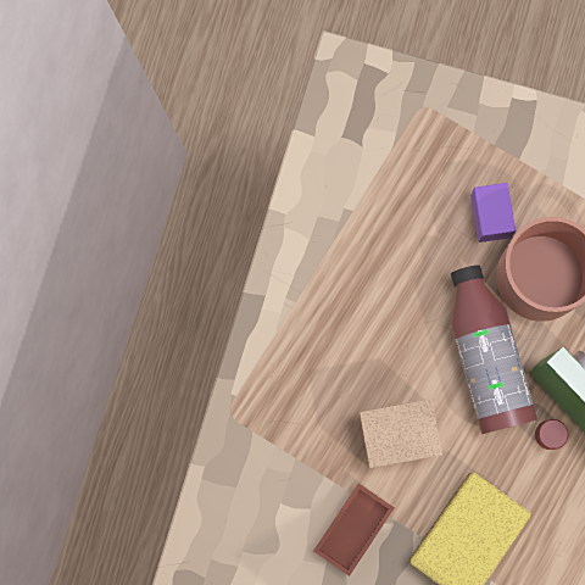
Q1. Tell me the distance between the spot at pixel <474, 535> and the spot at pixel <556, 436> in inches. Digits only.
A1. 5

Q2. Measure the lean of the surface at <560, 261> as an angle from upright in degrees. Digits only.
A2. 90

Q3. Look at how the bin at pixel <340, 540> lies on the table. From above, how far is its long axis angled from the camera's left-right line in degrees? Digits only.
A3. 55

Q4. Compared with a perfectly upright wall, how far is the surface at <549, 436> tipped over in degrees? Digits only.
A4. 89

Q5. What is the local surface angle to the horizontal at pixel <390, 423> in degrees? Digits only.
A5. 0

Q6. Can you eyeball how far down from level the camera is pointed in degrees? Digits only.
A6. 81

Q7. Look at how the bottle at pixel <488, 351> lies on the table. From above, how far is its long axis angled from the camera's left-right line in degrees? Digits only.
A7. 76

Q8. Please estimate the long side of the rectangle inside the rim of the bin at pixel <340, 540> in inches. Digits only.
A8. 3

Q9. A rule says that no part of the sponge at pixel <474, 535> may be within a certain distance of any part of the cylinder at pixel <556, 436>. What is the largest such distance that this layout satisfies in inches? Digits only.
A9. 2

